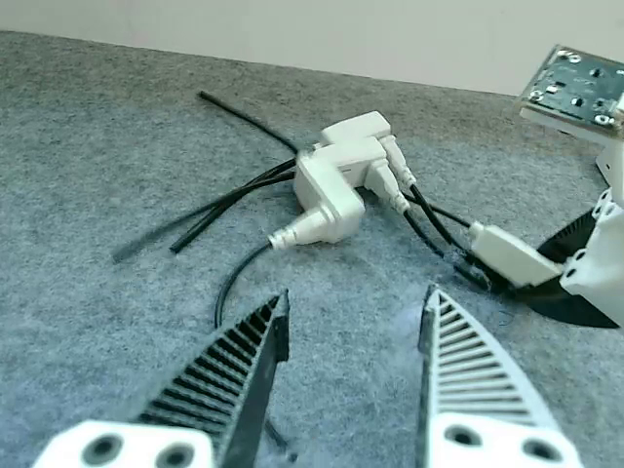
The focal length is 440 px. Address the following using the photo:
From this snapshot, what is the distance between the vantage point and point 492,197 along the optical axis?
1.059 ft

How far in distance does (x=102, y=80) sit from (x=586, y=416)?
388 mm

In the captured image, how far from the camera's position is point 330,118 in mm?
364

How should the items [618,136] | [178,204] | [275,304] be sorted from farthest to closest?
1. [178,204]
2. [618,136]
3. [275,304]

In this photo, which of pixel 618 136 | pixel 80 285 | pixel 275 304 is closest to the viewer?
pixel 275 304

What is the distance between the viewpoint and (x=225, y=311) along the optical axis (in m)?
0.22

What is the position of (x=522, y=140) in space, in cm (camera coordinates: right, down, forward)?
(18.4, -8.3, 38.9)

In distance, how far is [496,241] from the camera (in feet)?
0.77

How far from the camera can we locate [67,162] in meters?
0.28

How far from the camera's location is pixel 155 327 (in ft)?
0.68

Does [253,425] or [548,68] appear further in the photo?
[548,68]

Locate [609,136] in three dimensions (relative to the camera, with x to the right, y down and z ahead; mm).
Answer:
(115, -38, 170)

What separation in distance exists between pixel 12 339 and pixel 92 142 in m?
0.15

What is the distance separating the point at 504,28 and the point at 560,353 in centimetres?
30.8

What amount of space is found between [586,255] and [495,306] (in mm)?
64

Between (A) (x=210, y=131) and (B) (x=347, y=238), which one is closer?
(B) (x=347, y=238)

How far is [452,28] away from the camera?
40.3 cm

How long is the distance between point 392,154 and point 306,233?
91 mm

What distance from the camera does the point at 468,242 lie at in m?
0.28

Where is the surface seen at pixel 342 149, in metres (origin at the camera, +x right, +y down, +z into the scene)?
(0.019, -0.054, 0.280)

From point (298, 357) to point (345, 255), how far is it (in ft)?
0.24

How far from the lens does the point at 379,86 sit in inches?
16.46
